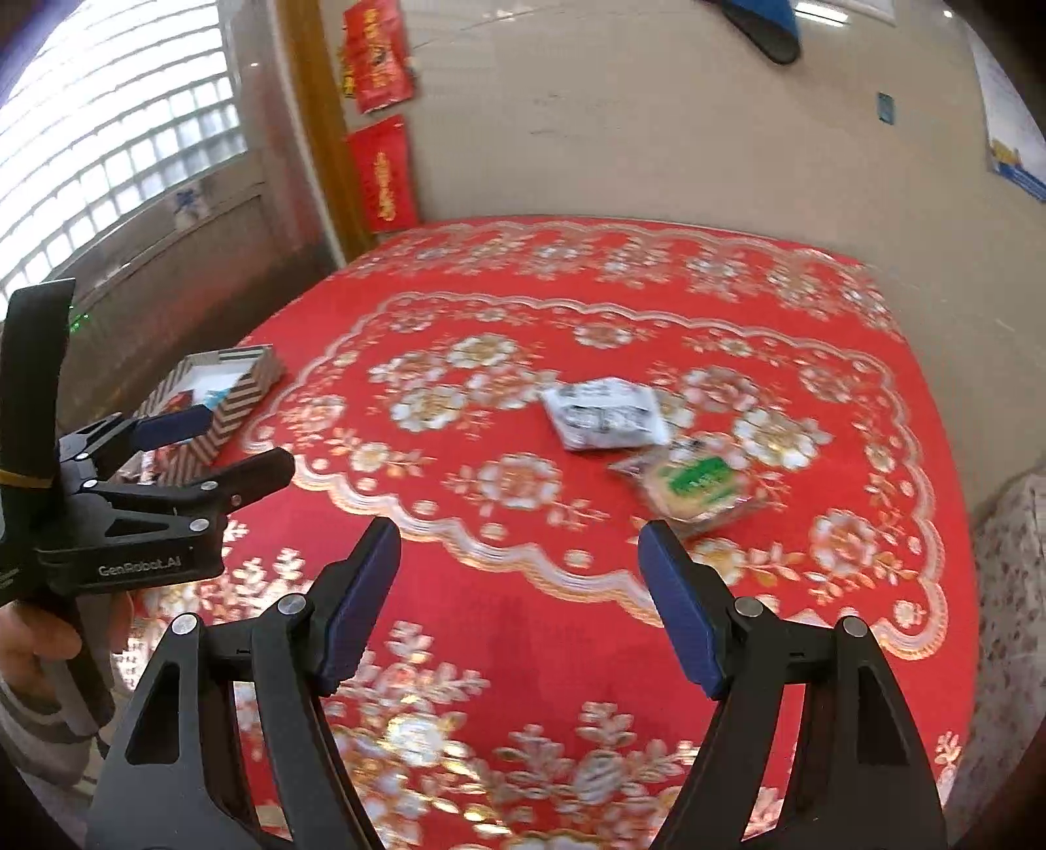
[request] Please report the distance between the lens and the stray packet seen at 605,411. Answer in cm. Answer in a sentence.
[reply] In camera coordinates, the stray packet seen at 605,411 has a depth of 24.1 centimeters.
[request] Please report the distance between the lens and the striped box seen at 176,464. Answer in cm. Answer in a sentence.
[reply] In camera coordinates, the striped box seen at 176,464 has a depth of 25.8 centimeters.
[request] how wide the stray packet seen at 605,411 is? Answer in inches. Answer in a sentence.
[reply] The width across the stray packet seen at 605,411 works out to 2.8 inches.
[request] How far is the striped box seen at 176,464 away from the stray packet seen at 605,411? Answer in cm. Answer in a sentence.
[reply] The Euclidean distance from the striped box seen at 176,464 to the stray packet seen at 605,411 measures 35.5 centimeters.
